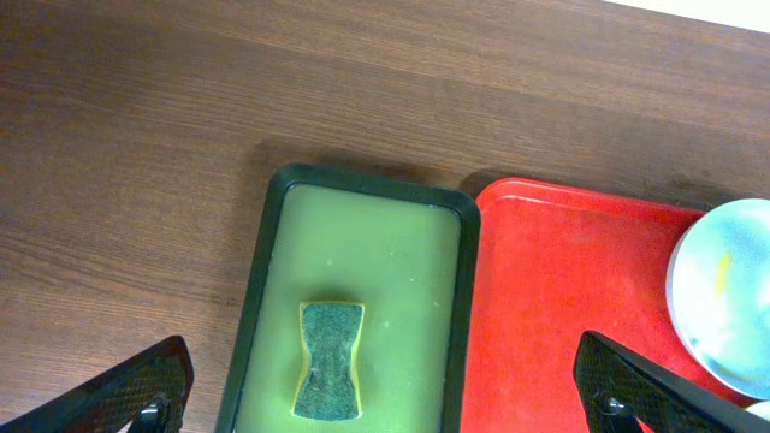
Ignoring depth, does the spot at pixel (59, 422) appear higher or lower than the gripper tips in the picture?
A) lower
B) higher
A)
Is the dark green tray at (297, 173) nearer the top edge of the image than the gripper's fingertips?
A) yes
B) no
A)
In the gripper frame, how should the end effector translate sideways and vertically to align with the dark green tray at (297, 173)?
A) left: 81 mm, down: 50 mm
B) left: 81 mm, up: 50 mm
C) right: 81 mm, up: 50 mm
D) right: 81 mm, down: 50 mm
A)
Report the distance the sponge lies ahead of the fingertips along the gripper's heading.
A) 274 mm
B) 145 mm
B)
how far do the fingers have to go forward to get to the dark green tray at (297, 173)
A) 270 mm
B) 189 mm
A)
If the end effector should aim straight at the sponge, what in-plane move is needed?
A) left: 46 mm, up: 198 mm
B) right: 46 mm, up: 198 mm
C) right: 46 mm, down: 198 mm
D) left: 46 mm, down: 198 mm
D)
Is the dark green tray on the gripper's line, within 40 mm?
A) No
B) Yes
A)
